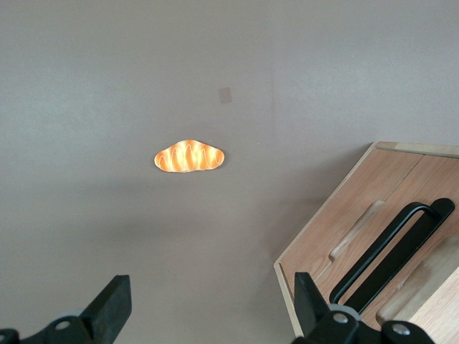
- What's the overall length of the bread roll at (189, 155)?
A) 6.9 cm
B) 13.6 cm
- B
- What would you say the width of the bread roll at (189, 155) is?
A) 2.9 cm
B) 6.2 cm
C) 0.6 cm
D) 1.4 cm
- B
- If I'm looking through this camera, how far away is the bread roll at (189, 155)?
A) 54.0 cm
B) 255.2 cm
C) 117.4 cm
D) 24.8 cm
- A
